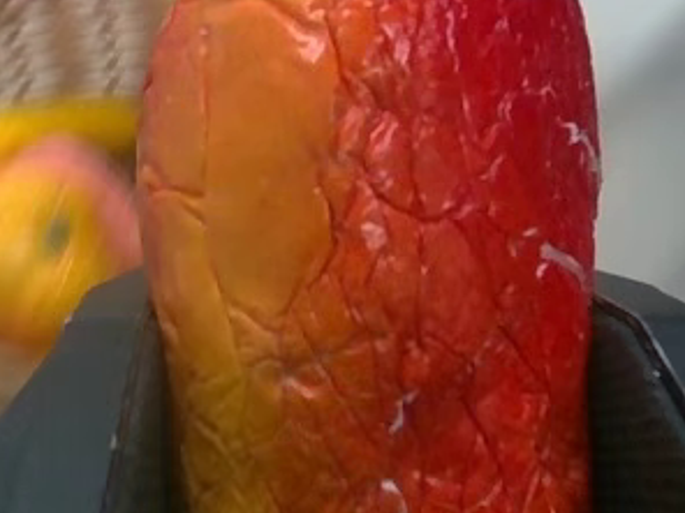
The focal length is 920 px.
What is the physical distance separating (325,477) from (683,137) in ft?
1.16

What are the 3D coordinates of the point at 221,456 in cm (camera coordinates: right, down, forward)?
(-0.9, 1.5, 7.0)

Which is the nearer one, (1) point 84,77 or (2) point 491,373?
(2) point 491,373

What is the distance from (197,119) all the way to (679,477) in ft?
0.14

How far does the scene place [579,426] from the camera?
0.08 metres

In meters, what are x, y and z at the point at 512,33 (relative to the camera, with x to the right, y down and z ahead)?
(0.014, -0.018, 0.075)

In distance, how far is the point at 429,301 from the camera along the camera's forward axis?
6.9 centimetres

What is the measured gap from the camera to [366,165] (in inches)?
2.72

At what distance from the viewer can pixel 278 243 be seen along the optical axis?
6.9cm

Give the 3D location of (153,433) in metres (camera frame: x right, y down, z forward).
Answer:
(-0.015, 0.014, 0.071)

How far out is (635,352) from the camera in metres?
0.07

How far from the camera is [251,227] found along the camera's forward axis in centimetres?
6.9

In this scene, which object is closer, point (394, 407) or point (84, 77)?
point (394, 407)

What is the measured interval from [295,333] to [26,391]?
21 mm

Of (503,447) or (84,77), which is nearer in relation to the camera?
(503,447)

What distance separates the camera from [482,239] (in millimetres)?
71

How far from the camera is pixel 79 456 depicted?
62 mm

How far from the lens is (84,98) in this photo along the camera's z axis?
30.7 centimetres
